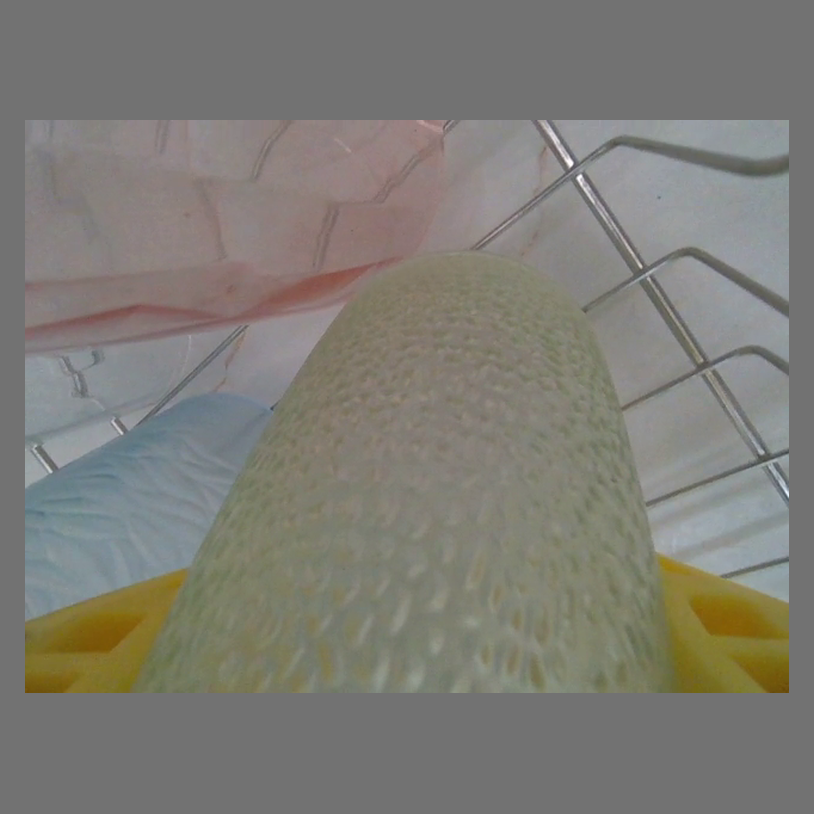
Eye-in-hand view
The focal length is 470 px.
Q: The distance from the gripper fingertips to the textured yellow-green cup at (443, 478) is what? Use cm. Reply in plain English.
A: Estimated at 4.2 cm.
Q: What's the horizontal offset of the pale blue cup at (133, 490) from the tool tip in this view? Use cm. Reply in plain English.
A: 7.4 cm to the left or so.
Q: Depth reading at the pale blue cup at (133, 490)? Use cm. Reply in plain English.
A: About 12.3 cm from the camera.
